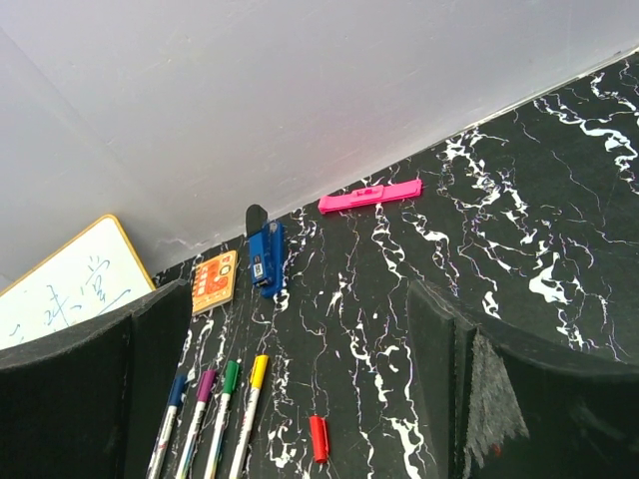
Which is further off, pixel 206,322 or pixel 533,405? Use a full sentence.
Between pixel 206,322 and pixel 533,405, the object deeper in the scene is pixel 206,322.

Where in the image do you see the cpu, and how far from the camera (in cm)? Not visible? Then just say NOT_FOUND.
NOT_FOUND

Estimate the distance from the camera to the red cap. Round it. Use a full sentence. Not visible? Then just say NOT_FOUND.
The camera sees the red cap at a depth of 37cm.

